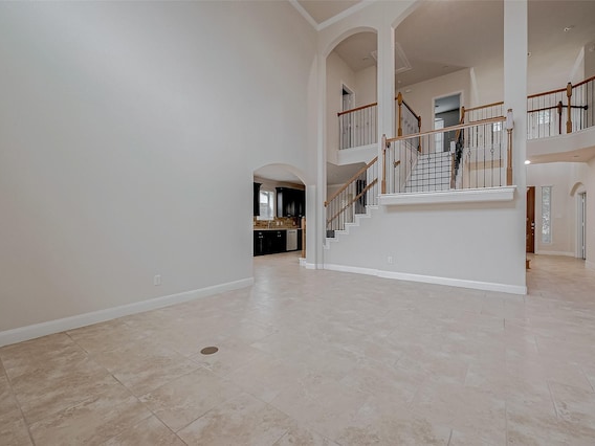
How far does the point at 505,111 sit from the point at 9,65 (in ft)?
20.7

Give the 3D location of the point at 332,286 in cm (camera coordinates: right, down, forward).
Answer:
(61, 111, 492)

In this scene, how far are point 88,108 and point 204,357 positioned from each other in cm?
294

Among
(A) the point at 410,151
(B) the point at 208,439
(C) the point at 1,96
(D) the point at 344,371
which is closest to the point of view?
(B) the point at 208,439

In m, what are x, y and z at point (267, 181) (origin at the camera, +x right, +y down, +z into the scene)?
(-1.09, -1.51, 10.30)

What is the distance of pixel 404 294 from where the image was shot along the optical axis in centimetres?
432

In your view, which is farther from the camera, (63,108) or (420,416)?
(63,108)

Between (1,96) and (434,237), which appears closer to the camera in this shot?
(1,96)

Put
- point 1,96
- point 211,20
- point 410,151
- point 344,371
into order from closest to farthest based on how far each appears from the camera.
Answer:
point 344,371, point 1,96, point 211,20, point 410,151

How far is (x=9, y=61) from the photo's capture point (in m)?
2.64

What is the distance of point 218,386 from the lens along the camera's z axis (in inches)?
75.3

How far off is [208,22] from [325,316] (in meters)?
4.63

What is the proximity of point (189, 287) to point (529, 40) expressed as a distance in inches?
397

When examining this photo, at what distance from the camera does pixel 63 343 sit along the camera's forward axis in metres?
2.64

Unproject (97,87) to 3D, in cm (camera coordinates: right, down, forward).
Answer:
(-226, -153, 319)

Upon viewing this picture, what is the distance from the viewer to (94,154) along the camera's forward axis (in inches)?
124

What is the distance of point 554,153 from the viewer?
20.8ft

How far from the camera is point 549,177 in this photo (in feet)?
30.6

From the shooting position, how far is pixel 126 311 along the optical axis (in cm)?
342

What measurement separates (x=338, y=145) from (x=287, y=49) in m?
2.81

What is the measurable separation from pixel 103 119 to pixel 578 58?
11757mm

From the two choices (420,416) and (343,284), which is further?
(343,284)

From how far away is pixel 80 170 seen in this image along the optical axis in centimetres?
306
